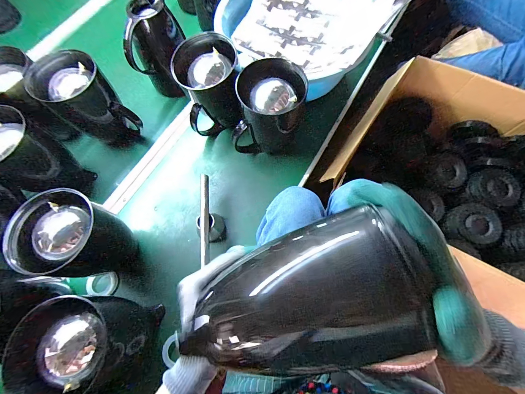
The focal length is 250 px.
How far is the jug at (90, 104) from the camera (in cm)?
54.8
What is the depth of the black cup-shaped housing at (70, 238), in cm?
44.7
